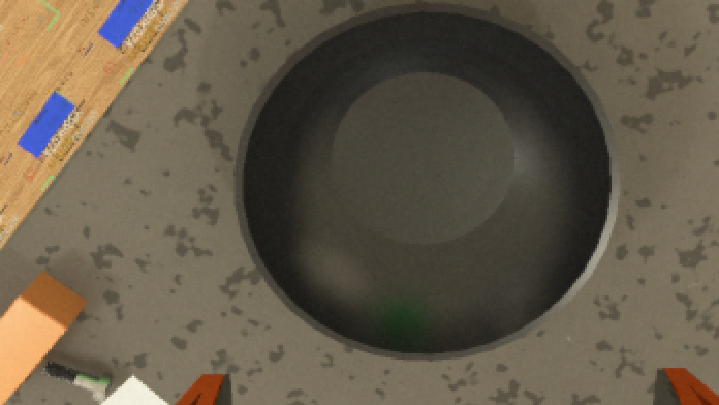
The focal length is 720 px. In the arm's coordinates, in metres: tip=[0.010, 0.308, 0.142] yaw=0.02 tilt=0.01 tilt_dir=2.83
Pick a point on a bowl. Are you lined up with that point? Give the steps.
Bowl: at (426, 180)
Spot straight below the gripper: (421, 164)
Error right in the picture ≈ 0.002 m
Error up in the picture ≈ -0.007 m
Picture right, in the arm's axes = (cos(yaw), sin(yaw)) = (cos(0.02), sin(0.02)) = (1.000, 0.020)
Picture up, in the arm's axes = (-sin(yaw), cos(yaw)) = (-0.020, 1.000)
Move = error right × picture right + error up × picture up = 0.002 × (1.000, 0.020) + (-0.007) × (-0.020, 1.000) = (0.002, -0.007) m
Target = tip + move = (0.010, 0.308) + (0.002, -0.007) = (0.012, 0.301) m
Length of the move = √(0.002² + (-0.007)²) = 0.007 m
Lined up (within 0.02 m)? 0.007 < 0.02, so yes
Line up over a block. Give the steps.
Block: at (19, 341)
Spot straight below the gripper: (421, 164)
Error right in the picture ≈ -0.158 m
Error up in the picture ≈ -0.067 m
Picture right, in the arm's axes = (cos(yaw), sin(yaw)) = (cos(0.02), sin(0.02)) = (1.000, 0.020)
Picture up, in the arm's axes = (-sin(yaw), cos(yaw)) = (-0.020, 1.000)
Move = error right × picture right + error up × picture up = -0.158 × (1.000, 0.020) + (-0.067) × (-0.020, 1.000) = (-0.157, -0.070) m
Target = tip + move = (0.010, 0.308) + (-0.157, -0.070) = (-0.147, 0.238) m
Length of the move = √((-0.157)² + (-0.070)²) = 0.172 m
Lined up to begin with (within 0.02 m)? 0.172 ≥ 0.02, so no
